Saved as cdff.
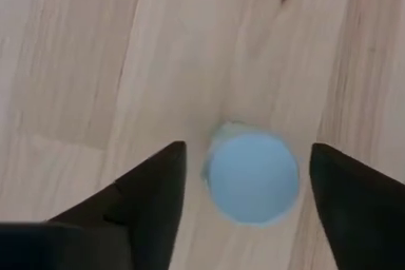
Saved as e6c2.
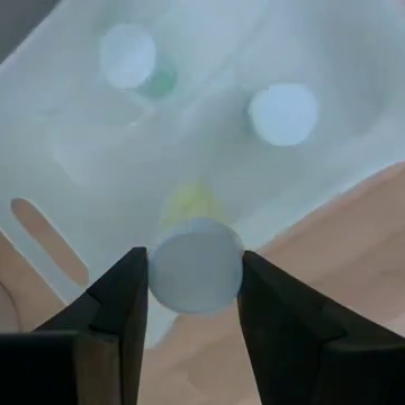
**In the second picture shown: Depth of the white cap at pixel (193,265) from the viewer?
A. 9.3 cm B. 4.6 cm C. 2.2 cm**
A

